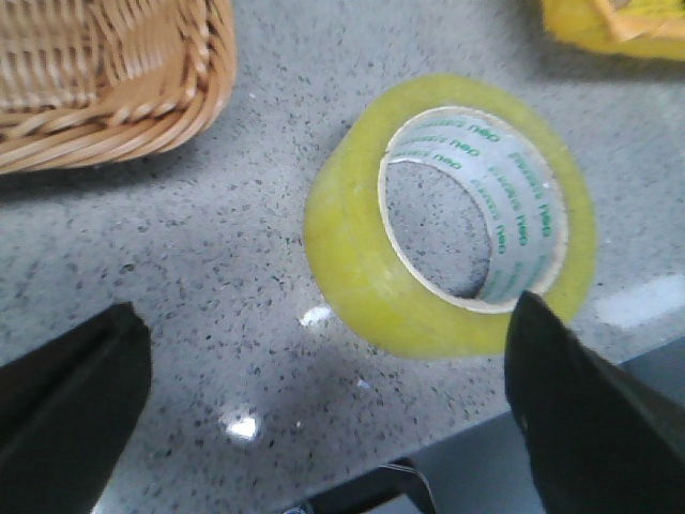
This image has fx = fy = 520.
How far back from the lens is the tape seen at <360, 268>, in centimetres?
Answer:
17.7 centimetres
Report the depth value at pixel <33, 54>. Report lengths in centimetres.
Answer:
19.0 centimetres
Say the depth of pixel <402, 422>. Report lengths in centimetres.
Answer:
21.4 centimetres
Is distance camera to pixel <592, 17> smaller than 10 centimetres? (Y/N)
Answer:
N
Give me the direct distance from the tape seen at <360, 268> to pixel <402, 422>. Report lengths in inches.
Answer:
3.0 inches
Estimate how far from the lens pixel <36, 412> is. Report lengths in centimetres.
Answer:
6.9 centimetres
